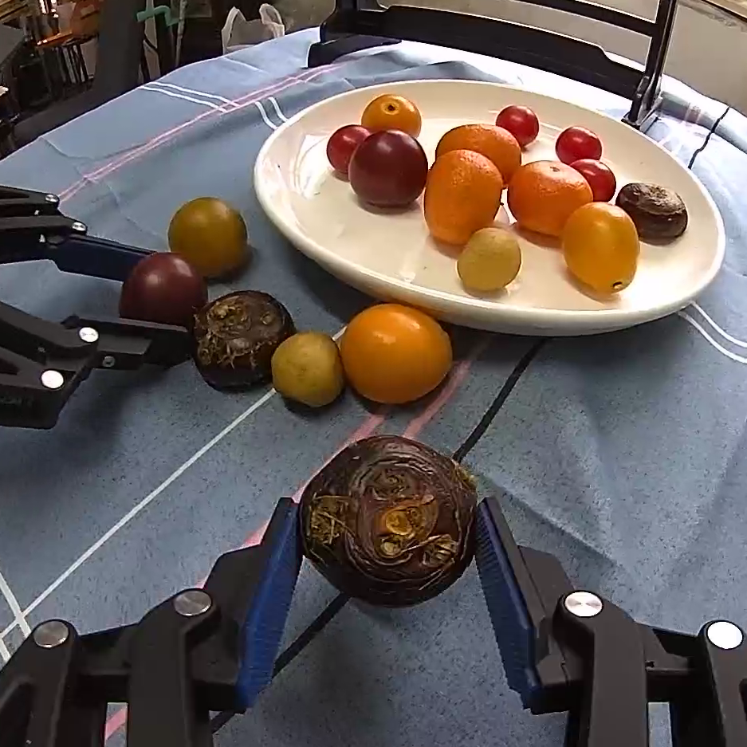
Estimate how far from the lens the red tomato located at (579, 143) is. A rough figure will do. Answer: The red tomato located at (579, 143) sits 26 centimetres from the camera.
Is the wrinkled dark brown fruit located at (388, 511) more than 2 centimetres wide, edge to edge? Reply YES or NO. Answer: YES
how far is the white plate located at (379, 252) from the red tomato located at (579, 143) in real life
A rough figure will do. Answer: The distance of the red tomato located at (579, 143) from the white plate located at (379, 252) is about 16 centimetres.
Report the depth value at the wrinkled dark brown fruit located at (388, 511). A rough figure will do. Answer: Along the camera's viewing axis, the wrinkled dark brown fruit located at (388, 511) is 11 centimetres out.
